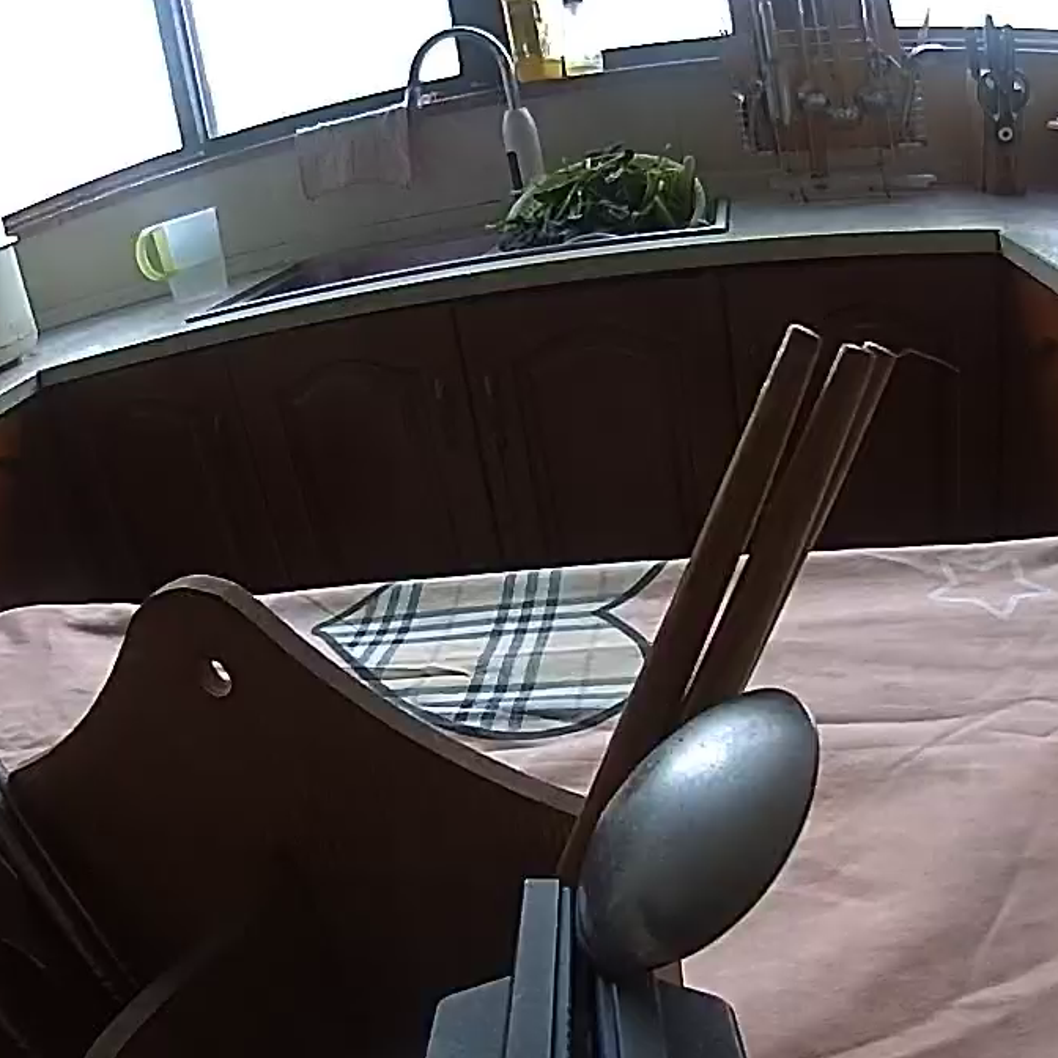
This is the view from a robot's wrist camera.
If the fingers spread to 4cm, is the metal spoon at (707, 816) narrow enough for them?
Yep.

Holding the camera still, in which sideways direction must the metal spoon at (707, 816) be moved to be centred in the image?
Left.

